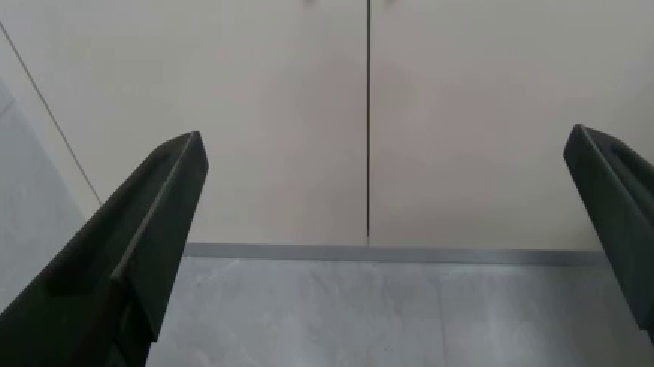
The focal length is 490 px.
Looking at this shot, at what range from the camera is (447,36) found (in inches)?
20.47

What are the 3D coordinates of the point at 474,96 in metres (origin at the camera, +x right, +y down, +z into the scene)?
(0.178, -0.105, 0.577)

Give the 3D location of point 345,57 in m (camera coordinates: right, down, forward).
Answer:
(0.022, -0.143, 0.549)

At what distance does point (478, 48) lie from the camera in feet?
1.732

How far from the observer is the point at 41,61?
0.577 metres

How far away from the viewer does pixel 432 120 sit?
60.9 cm

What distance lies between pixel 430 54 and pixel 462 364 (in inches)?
20.32

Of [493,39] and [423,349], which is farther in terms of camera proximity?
[423,349]

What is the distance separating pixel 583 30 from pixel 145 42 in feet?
1.571

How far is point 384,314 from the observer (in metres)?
0.863

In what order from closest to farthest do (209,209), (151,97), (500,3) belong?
(500,3), (151,97), (209,209)

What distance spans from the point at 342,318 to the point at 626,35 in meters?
0.613

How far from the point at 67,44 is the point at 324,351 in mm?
586

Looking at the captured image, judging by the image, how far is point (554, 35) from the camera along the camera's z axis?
1.666 feet

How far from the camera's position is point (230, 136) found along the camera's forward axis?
65.0 cm

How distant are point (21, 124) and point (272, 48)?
34.8cm

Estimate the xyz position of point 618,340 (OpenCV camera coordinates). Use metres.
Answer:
(0.490, 0.265, 0.795)

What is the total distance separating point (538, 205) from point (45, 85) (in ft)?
2.240

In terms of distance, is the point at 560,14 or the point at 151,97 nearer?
the point at 560,14

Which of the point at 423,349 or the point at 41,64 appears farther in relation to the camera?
the point at 423,349

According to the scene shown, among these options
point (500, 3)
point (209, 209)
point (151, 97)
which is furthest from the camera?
point (209, 209)

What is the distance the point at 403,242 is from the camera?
807 millimetres

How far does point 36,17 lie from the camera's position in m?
0.536
